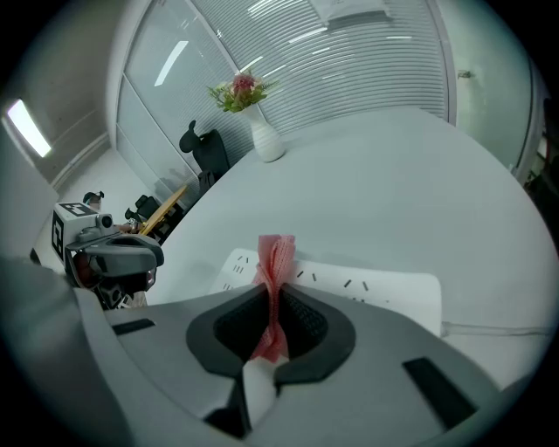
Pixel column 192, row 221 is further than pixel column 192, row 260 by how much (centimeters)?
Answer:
I'd say 16.6 centimetres.
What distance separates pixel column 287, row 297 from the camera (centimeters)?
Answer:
Pixel column 287, row 297 sits about 8.4 centimetres away.
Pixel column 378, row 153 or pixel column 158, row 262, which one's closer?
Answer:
Pixel column 158, row 262 is closest.
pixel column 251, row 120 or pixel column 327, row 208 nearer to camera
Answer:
Pixel column 327, row 208, it seems.
